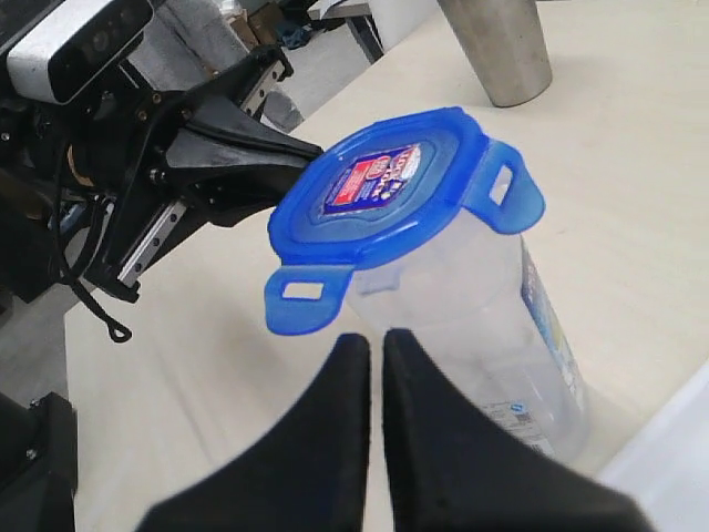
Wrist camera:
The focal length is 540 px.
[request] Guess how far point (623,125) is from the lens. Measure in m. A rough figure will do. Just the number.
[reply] 0.43
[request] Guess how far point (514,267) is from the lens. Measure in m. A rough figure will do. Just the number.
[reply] 0.21
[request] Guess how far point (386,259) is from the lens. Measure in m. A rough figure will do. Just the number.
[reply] 0.18
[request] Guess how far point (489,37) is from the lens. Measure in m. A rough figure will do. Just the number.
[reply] 0.49
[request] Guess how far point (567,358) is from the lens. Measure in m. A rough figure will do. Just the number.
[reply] 0.26
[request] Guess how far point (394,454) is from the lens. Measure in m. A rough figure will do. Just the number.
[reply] 0.09
